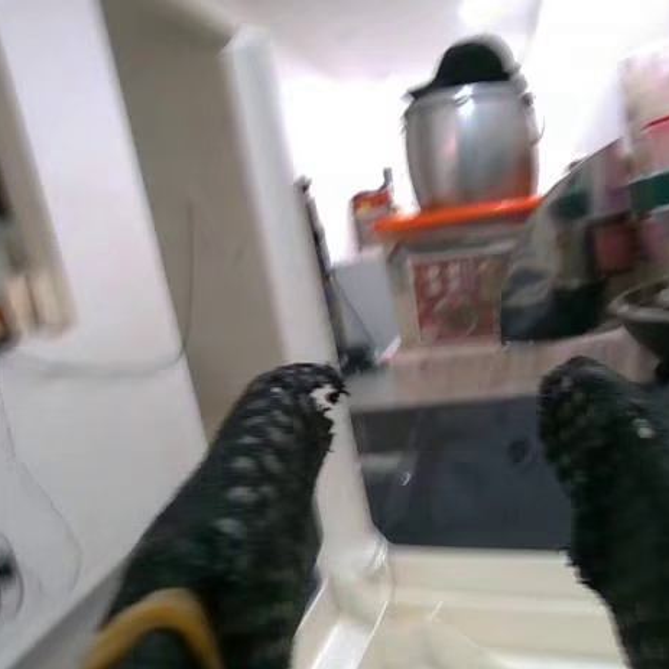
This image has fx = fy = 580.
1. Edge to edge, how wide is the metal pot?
25.6 cm
